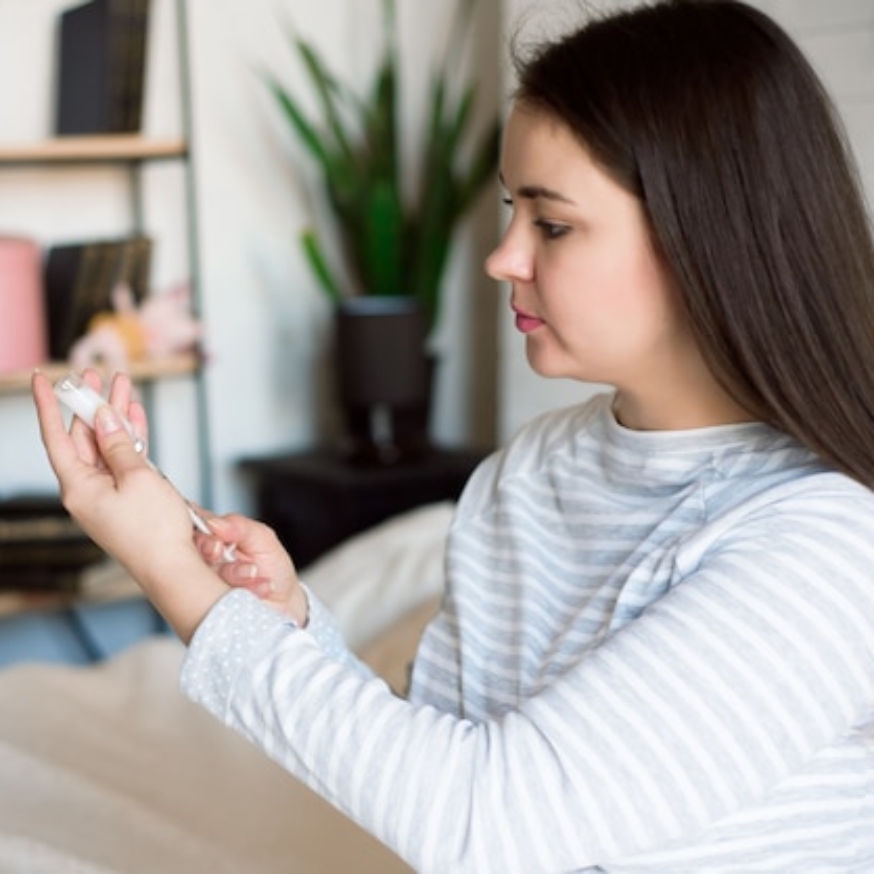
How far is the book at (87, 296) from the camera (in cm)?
238.5
